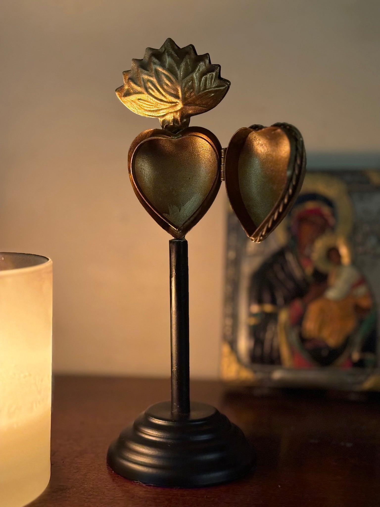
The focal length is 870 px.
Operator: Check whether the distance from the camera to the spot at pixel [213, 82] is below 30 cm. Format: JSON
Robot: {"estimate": false}
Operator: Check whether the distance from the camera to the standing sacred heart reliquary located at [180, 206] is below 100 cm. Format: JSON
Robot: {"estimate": true}
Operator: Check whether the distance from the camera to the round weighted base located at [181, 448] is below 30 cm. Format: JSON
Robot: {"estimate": false}
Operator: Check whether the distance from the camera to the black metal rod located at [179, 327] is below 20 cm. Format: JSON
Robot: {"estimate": false}
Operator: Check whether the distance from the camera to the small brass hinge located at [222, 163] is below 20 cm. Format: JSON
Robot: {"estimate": false}
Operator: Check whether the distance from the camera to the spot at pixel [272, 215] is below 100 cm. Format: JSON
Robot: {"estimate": true}
